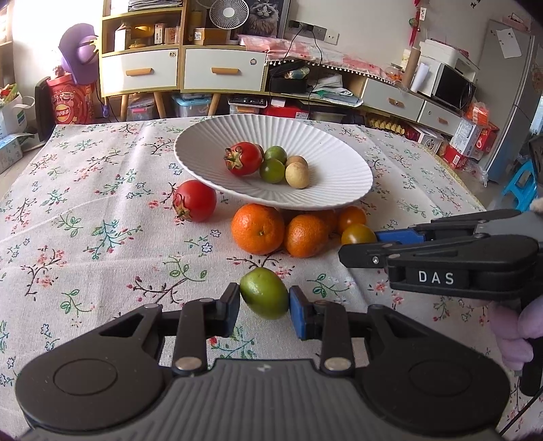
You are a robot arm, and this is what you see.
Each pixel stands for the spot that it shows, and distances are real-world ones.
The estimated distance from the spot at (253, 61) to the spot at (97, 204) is 40.8 in.
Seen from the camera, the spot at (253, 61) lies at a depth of 37.1 in.
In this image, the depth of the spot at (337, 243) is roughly 9.0 in.
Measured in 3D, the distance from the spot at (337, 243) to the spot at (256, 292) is 4.5 in.
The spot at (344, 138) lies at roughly 16.4 in from the camera.
